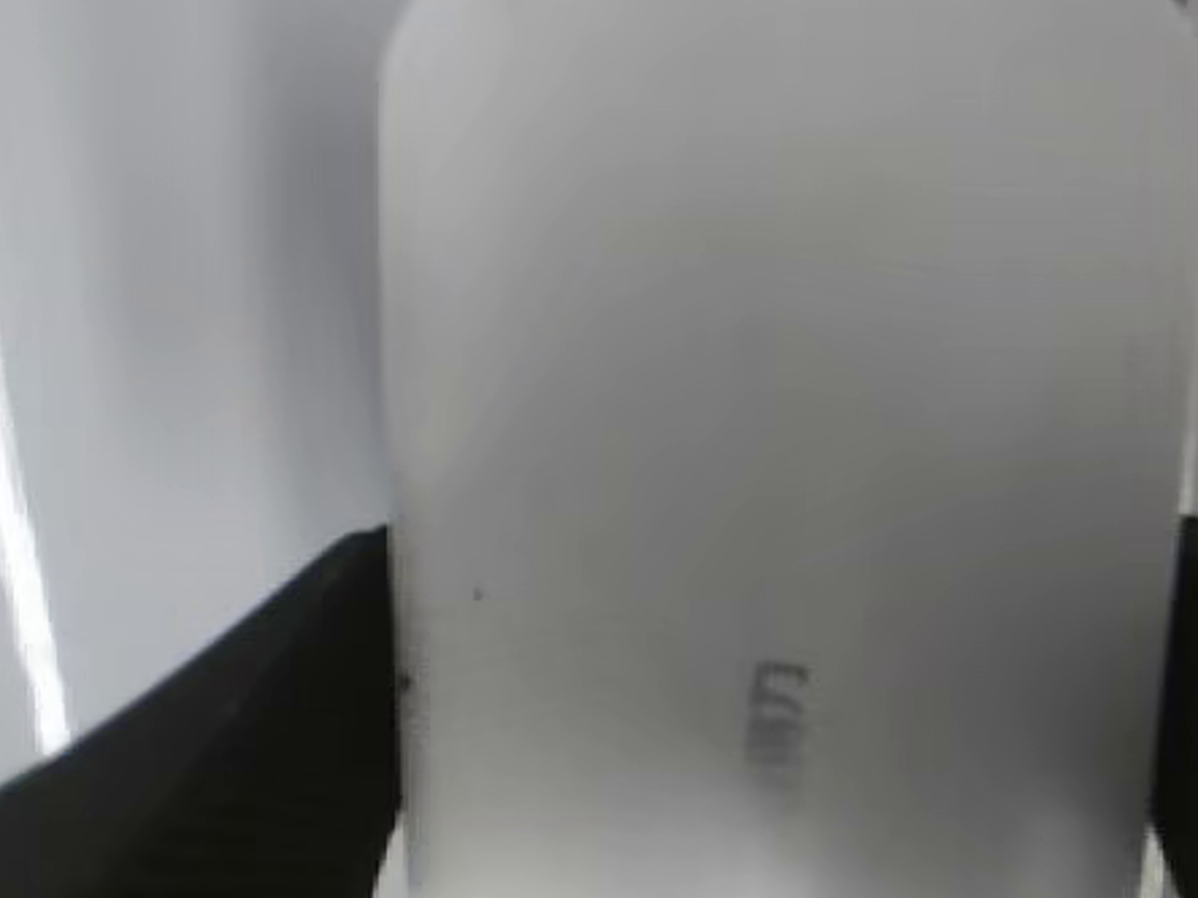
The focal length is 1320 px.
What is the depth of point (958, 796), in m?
0.102
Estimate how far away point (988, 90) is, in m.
0.093
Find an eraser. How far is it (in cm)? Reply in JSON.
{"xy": [777, 277], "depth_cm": 10.0}
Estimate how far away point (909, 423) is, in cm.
9.7
